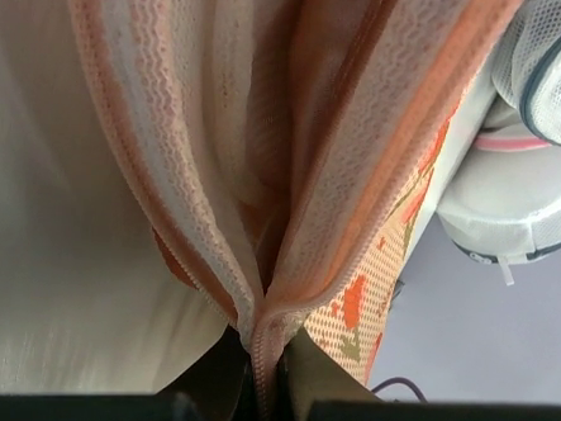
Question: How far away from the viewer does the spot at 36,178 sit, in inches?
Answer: 3.3 in

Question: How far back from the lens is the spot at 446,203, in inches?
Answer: 24.1 in

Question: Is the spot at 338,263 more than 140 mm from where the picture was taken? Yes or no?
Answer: no

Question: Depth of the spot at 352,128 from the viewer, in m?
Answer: 0.079 m

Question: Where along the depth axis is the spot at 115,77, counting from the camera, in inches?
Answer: 2.9 in

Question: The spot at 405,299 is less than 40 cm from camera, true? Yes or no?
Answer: no

